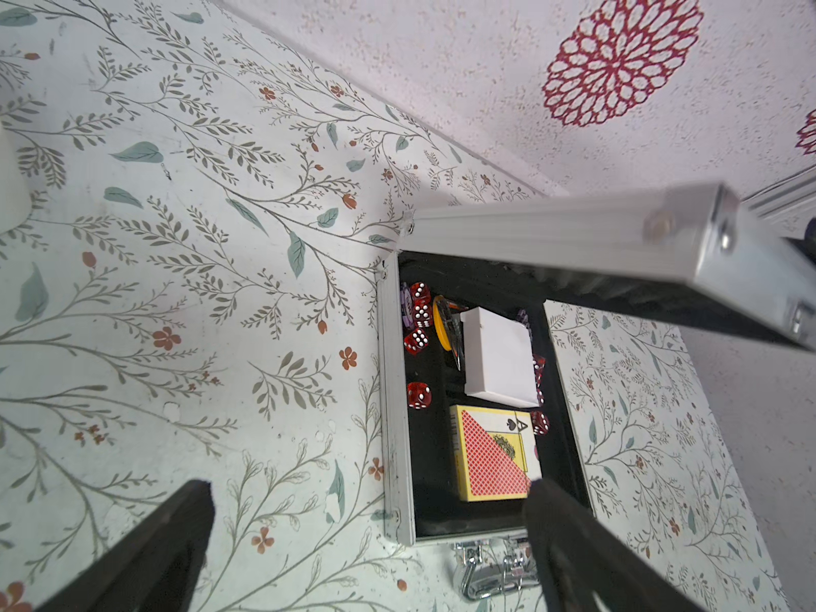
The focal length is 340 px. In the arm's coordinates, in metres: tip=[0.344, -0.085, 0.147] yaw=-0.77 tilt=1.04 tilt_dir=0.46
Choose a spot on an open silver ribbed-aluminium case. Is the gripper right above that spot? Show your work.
Open silver ribbed-aluminium case: pixel (393, 396)
Going straight down, the gripper lands at: (257, 494)
Offset right in the image ≈ 0.088 m
Offset up in the image ≈ 0.062 m
Image right, in the arm's axes = (cos(yaw), sin(yaw)) = (cos(-0.77), sin(-0.77)) = (0.718, -0.696)
Image up, in the arm's axes = (-sin(yaw), cos(yaw)) = (0.696, 0.718)
Move = offset right * image right + offset up * image up = 0.088 * (0.718, -0.696) + 0.062 * (0.696, 0.718) = (0.106, -0.017) m
Target = tip + move = (0.344, -0.085) + (0.106, -0.017) = (0.450, -0.102) m
Length of the move = sqrt(0.106^2 + (-0.017)^2) = 0.107 m
Lined up (within 0.02 m)? 0.107 >= 0.02, so no
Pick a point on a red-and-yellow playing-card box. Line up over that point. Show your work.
Red-and-yellow playing-card box: pixel (490, 455)
Going straight down, the gripper lands at: (257, 494)
Offset right in the image ≈ 0.174 m
Offset up in the image ≈ 0.025 m
Image right, in the arm's axes = (cos(yaw), sin(yaw)) = (cos(-0.77), sin(-0.77)) = (0.718, -0.696)
Image up, in the arm's axes = (-sin(yaw), cos(yaw)) = (0.696, 0.718)
Move = offset right * image right + offset up * image up = 0.174 * (0.718, -0.696) + 0.025 * (0.696, 0.718) = (0.142, -0.103) m
Target = tip + move = (0.344, -0.085) + (0.142, -0.103) = (0.486, -0.188) m
Length of the move = sqrt(0.142^2 + (-0.103)^2) = 0.175 m
Lined up before the move (within 0.02 m)? 0.175 >= 0.02, so no
